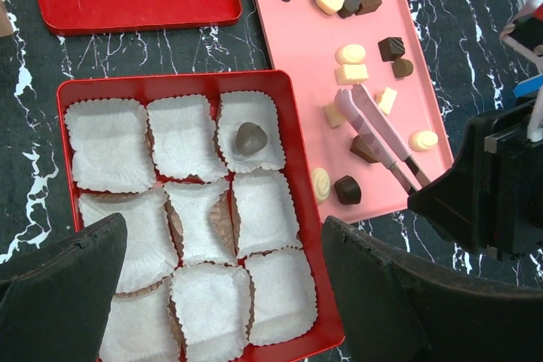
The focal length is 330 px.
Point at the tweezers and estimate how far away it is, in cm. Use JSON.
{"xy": [357, 105], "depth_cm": 31.7}
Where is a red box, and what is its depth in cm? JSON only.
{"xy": [148, 88], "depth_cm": 28.1}
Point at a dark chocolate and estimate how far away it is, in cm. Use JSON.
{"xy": [401, 65], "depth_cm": 41.0}
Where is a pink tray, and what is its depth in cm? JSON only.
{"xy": [305, 33], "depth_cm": 38.5}
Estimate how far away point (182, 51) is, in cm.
33.9
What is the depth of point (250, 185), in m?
0.322
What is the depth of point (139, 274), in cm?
28.5
